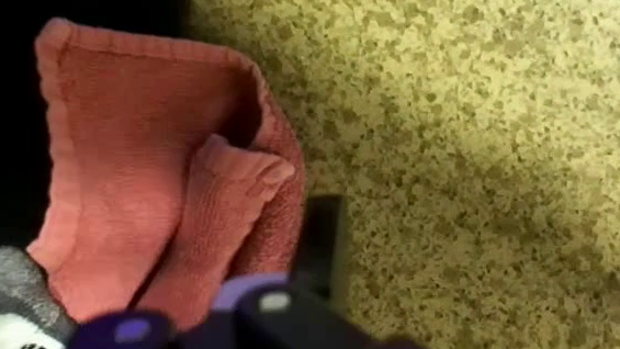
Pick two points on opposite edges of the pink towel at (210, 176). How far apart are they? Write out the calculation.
Real size ≈ 10.4 cm
Opposite edges: (53, 171), (303, 179)
Apparent size = sqrt((303 - 53)^2 + (179 - 171)^2) = 250 px
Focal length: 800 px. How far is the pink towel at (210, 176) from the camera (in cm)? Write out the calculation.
Depth = focal length * real size / apparent size = 800 * 10.4 / 250 = 33.3 cm
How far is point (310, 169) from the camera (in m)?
0.376
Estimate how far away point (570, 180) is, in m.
0.357
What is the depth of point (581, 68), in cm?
35.1
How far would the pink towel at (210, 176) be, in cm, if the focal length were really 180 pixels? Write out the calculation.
Depth = focal length * real size / apparent size = 180 * 10.4 / 250 = 7.5 cm
